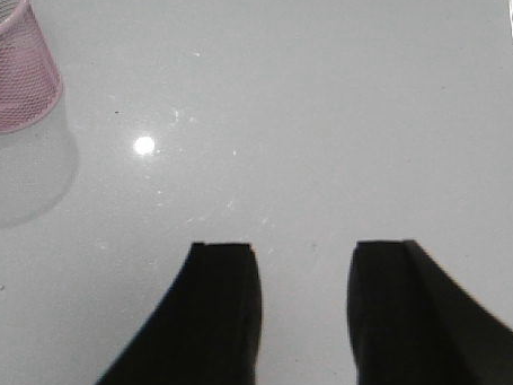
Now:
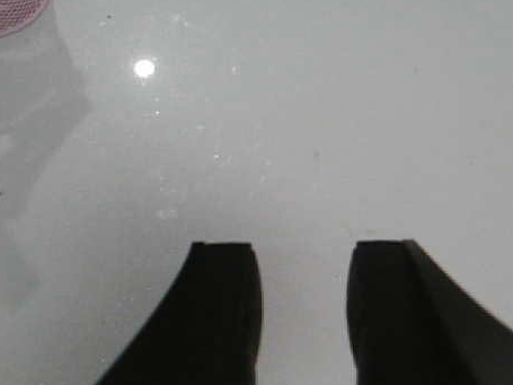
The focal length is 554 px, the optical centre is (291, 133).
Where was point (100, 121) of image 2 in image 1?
[107, 212]
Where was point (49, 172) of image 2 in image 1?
[55, 265]
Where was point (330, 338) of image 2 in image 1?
out of view
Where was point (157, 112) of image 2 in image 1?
[162, 201]
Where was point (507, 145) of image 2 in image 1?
[510, 226]
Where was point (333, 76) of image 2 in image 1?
[334, 161]
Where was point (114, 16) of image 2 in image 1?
[122, 109]
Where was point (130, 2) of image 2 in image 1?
[138, 95]
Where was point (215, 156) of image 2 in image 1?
hidden
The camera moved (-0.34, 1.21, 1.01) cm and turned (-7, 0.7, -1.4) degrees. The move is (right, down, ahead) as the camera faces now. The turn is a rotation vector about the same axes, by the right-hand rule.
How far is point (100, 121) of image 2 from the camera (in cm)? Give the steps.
Same point in image 1: (107, 212)
Lens distortion: small
With the camera's turn undone = (107, 212) rotated by (7, -0.7, 1.4) degrees = (100, 139)
Parallax in y = 139 - 121 = 18 px
Pixels from centre = 139 - 133 = 6 px
Depth = (focal length * move down - pixels from centre * move ahead) / parallax = (554 * 1.21 - 6 * 1.01) / 18 = (670.34 - 6.06) / 18 = 664.28 / 18 = 36.9 cm
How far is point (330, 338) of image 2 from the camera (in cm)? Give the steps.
Same point in image 1: out of view, so can't triangulate
Depth ~ 32.8 cm
